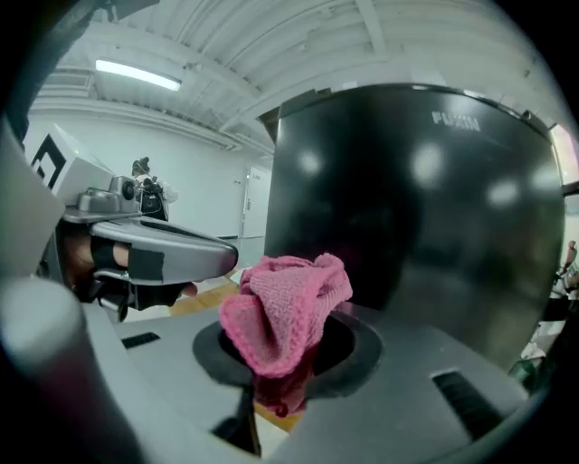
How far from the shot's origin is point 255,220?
4074 millimetres

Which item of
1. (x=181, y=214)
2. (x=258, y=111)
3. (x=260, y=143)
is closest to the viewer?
(x=258, y=111)

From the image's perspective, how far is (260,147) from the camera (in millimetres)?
2973

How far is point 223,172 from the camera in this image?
301.9 centimetres

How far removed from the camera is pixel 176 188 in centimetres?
226.2

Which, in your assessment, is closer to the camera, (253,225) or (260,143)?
(260,143)

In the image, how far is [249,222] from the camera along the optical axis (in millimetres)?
3891

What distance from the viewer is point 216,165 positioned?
285.1 cm

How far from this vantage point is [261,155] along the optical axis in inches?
139.22

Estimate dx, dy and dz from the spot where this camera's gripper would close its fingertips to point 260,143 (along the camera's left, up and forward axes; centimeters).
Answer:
(65.2, 206.3, 278.4)

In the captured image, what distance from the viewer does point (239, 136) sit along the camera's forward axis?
2.47 m

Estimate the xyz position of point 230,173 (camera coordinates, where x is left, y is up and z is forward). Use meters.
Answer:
(1.461, 1.400, 3.174)

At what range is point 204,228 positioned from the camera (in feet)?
9.56

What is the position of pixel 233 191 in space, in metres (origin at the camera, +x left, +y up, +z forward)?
(1.415, 0.973, 3.372)

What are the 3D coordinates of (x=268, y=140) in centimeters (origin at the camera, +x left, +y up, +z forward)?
(44.8, 200.9, 276.2)

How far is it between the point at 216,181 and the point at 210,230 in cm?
118.2

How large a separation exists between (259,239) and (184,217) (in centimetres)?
224.0

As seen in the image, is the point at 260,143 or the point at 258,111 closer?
the point at 258,111

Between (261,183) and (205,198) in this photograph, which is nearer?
(205,198)

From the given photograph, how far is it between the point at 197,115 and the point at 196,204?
1.87 metres

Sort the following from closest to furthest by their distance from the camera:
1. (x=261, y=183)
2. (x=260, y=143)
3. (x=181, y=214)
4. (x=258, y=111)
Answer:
(x=258, y=111) → (x=181, y=214) → (x=260, y=143) → (x=261, y=183)

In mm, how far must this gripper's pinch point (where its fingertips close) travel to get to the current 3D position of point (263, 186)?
4250

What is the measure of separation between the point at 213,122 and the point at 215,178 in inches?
48.81

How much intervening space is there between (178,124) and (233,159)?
1566 millimetres

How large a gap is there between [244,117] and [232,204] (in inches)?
82.33
